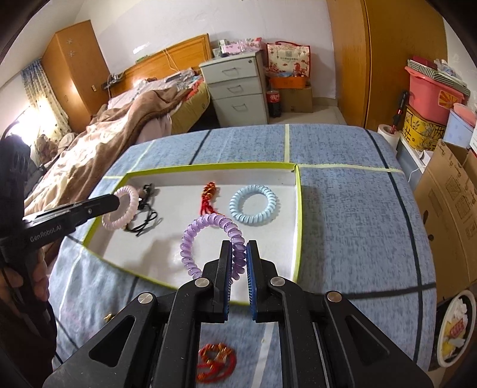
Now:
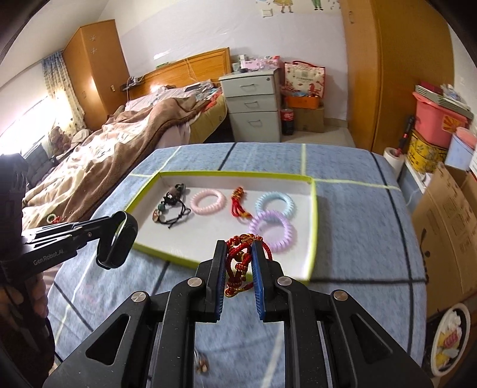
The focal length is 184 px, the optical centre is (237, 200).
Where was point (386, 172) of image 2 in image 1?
[386, 152]
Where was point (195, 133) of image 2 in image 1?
[177, 124]
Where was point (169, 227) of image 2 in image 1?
[137, 235]
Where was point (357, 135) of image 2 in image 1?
[348, 113]
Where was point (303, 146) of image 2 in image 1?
[286, 127]
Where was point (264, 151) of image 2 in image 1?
[241, 136]
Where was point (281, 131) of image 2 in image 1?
[268, 114]
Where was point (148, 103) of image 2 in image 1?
[130, 99]
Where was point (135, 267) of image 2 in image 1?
[107, 282]
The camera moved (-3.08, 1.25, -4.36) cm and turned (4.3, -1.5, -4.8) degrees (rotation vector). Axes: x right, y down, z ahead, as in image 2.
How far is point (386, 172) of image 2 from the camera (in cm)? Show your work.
In image 1: (386, 152)
Lens distortion: too large to triangulate
Estimated depth ≈ 25.7 cm
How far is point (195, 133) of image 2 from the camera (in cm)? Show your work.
In image 1: (177, 124)
Lens distortion: too large to triangulate
Estimated depth ≈ 102.8 cm
